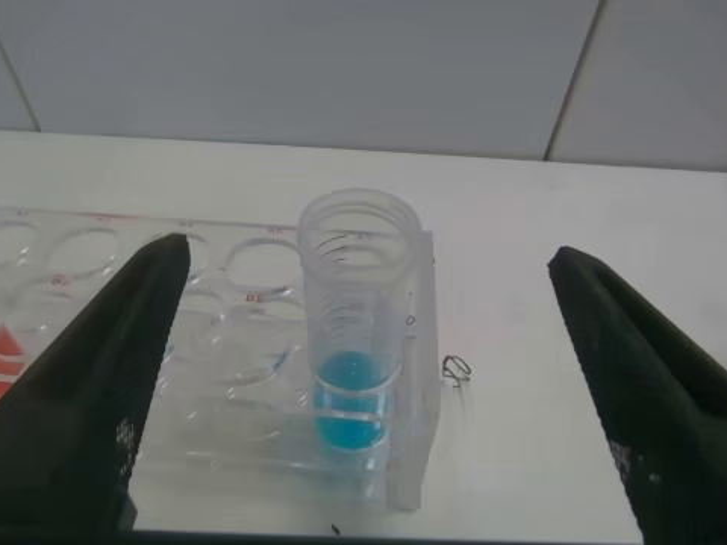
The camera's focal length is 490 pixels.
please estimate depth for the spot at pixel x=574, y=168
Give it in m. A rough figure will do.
0.37m.

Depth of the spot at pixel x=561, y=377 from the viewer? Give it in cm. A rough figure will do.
24cm.

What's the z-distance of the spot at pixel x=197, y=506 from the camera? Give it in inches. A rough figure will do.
7in.

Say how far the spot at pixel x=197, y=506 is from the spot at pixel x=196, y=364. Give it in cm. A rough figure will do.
6cm.

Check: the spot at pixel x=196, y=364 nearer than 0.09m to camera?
No.

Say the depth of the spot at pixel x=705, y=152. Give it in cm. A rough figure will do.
36cm.

